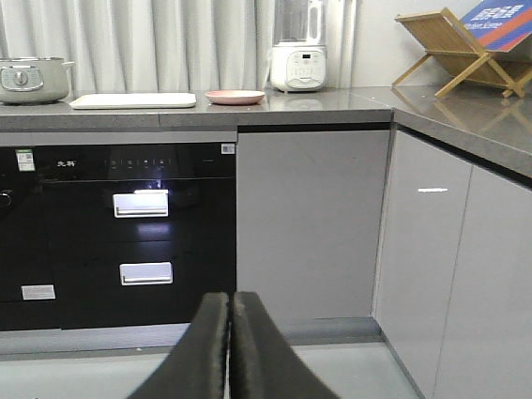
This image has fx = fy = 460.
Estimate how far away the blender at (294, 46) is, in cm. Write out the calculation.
Physical size ≈ 18.9 cm
Edges: (273, 46), (325, 46)
Apparent size = 325 − 273 = 52 px
Distance from the camera = focal length × physical size ÷ apparent size = 460 × 18.9 ÷ 52 = 167.2 cm
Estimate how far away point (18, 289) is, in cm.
149.7
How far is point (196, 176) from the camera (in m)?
1.408
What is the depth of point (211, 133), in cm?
136.3
